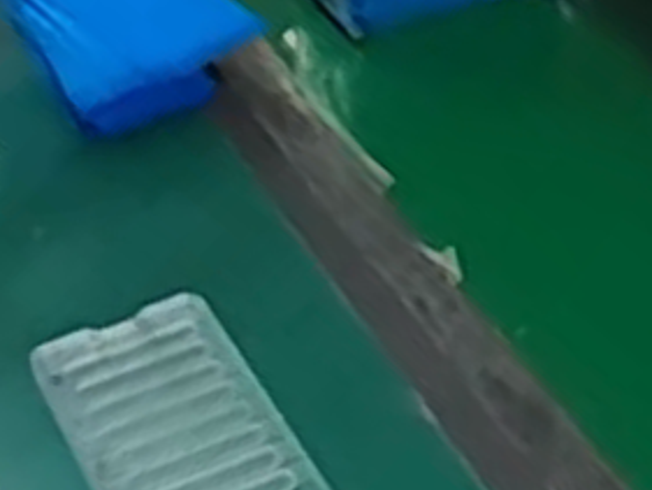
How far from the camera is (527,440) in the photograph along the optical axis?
22.47 inches

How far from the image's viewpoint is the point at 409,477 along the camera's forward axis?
557 mm

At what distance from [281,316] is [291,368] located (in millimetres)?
31

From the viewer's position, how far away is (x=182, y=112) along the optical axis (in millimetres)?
706

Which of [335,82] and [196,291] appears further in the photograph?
[335,82]

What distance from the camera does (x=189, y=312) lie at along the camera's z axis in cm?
60.1

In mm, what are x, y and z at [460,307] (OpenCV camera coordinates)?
(51, 24, 622)

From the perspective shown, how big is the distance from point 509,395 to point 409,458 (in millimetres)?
47

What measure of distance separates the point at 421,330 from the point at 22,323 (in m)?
0.160

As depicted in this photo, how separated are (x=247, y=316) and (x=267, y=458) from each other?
0.089 metres

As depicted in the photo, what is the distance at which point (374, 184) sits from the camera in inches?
27.96

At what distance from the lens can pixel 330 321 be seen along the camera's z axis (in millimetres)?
624

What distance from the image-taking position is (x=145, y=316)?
60.5cm

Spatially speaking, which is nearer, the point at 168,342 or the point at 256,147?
the point at 168,342

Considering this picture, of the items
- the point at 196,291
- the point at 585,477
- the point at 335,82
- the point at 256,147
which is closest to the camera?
the point at 585,477

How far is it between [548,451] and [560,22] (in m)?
0.265

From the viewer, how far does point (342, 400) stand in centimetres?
58.6

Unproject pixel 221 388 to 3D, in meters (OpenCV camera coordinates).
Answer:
(-0.037, 0.051, 0.579)

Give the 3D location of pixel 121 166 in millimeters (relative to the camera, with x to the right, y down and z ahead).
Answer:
(-85, -33, 677)

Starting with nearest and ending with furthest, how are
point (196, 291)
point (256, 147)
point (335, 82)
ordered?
point (196, 291)
point (256, 147)
point (335, 82)

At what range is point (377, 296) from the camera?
63.2 centimetres

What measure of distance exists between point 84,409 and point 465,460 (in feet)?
0.446

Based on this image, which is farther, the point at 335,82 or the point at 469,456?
the point at 335,82
